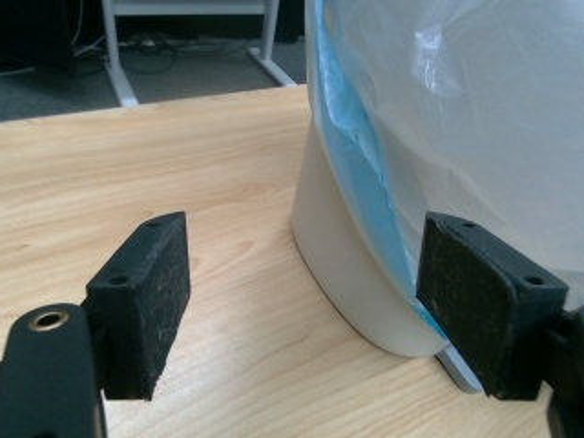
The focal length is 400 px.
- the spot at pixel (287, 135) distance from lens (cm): 47
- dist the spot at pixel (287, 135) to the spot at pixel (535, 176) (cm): 35
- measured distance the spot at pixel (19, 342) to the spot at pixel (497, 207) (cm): 15
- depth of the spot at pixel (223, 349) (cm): 27
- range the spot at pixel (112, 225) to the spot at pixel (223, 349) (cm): 14
